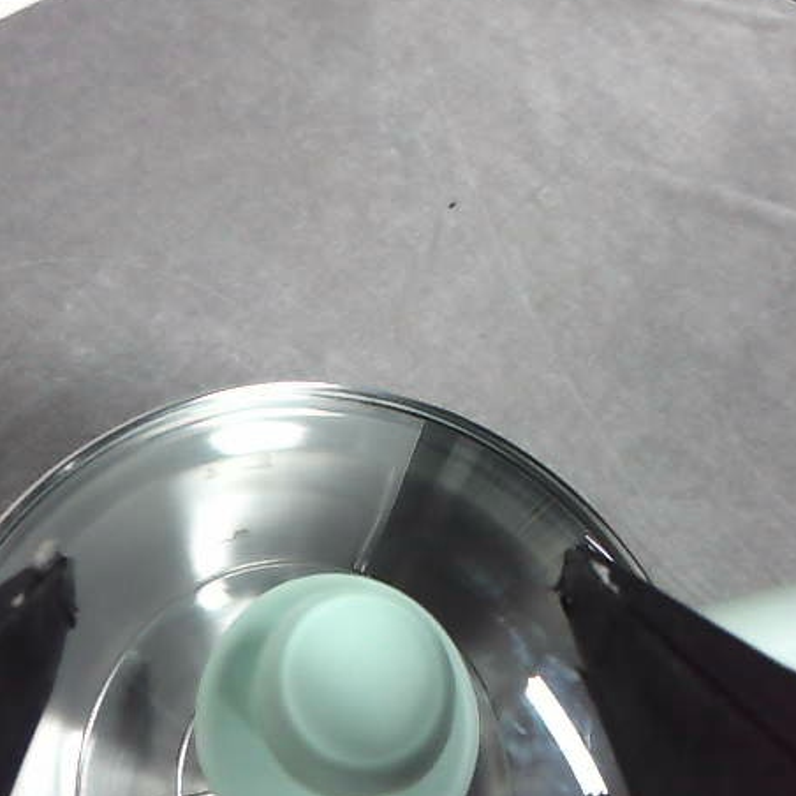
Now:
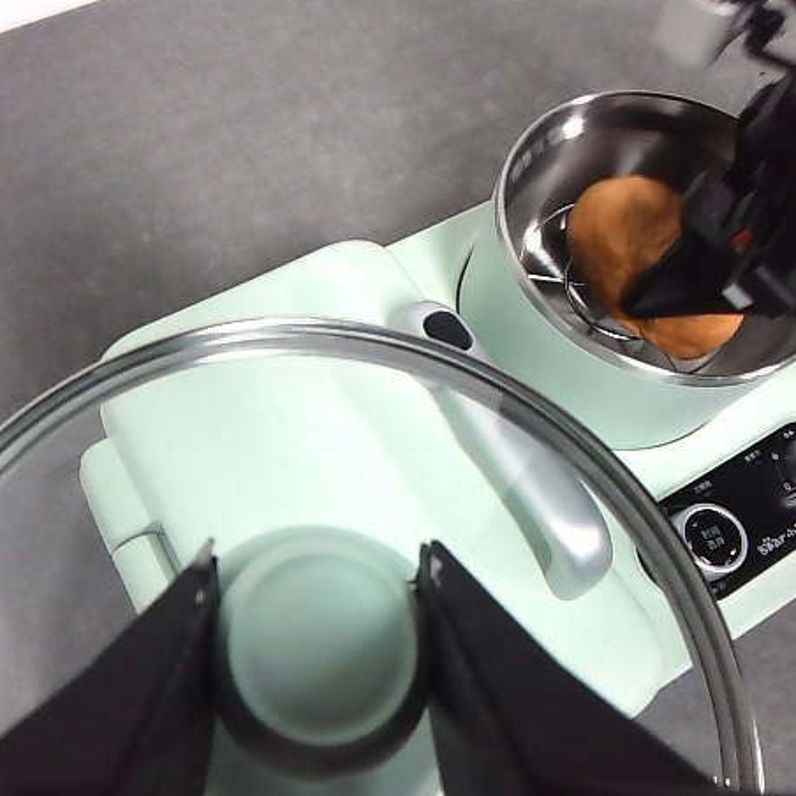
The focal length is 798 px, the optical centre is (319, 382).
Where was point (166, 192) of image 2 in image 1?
out of view
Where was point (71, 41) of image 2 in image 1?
out of view
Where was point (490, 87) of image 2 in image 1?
[76, 317]
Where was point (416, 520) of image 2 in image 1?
out of view
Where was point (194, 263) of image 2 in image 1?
out of view
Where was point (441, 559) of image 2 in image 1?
on the gripper
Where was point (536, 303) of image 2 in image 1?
out of view
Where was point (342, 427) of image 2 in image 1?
out of view
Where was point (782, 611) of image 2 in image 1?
out of view
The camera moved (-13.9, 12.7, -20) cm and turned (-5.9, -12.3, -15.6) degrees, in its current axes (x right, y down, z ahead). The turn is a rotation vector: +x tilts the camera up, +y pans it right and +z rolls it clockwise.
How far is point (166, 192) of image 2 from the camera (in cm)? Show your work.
Match in image 1: out of view, so can't triangulate
Depth by eye ≈ 52.4 cm
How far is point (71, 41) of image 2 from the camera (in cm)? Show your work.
Match in image 1: out of view, so can't triangulate
Depth by eye ≈ 57.6 cm
